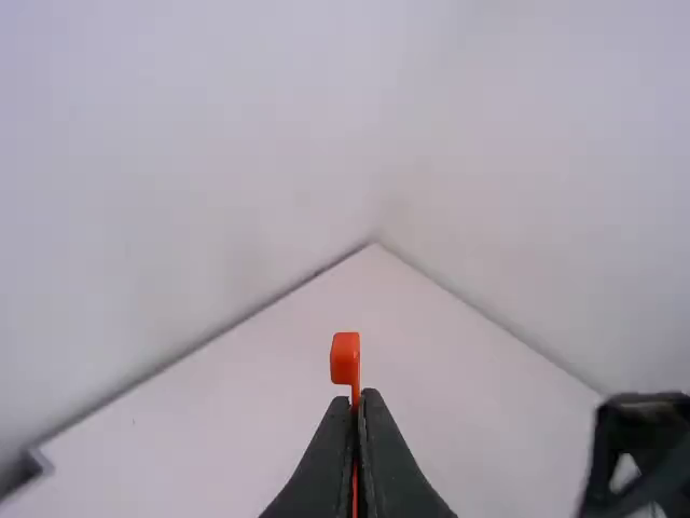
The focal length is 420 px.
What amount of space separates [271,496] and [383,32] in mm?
606

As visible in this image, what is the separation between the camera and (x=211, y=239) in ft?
1.63

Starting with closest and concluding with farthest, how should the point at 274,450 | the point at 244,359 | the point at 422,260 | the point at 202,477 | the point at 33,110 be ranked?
the point at 33,110
the point at 202,477
the point at 274,450
the point at 244,359
the point at 422,260

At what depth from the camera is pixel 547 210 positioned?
848 mm

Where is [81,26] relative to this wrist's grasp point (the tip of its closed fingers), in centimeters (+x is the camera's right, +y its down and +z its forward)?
(-17.5, -18.6, 17.3)

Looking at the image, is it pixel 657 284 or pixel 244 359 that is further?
pixel 657 284

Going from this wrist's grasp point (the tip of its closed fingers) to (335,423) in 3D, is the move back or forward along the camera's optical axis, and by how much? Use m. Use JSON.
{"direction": "back", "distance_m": 0.019}

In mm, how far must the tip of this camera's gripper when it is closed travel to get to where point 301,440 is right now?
477

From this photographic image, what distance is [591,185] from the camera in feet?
2.62

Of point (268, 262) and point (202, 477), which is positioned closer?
point (202, 477)

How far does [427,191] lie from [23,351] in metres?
0.78

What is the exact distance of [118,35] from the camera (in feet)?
0.94

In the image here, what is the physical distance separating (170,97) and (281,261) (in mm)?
366

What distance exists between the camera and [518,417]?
733 millimetres

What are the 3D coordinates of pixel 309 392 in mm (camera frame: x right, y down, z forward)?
(-63, 183, 595)

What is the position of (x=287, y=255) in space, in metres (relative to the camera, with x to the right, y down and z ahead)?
(-0.110, -0.013, 0.691)

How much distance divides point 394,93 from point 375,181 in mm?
191

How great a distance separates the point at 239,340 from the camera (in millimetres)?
622

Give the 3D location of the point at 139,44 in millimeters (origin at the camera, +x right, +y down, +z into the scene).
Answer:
(-157, -160, 305)

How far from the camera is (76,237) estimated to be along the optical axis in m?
0.34

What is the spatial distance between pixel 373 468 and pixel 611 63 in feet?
2.90

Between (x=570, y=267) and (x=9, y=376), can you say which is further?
(x=570, y=267)

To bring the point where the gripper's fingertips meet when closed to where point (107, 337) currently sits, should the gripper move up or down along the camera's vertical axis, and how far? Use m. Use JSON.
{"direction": "down", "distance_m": 0.042}

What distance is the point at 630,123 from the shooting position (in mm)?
739

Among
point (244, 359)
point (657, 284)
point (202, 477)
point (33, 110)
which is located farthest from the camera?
point (657, 284)

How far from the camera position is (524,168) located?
84.3 centimetres

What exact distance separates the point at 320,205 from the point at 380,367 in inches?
11.22
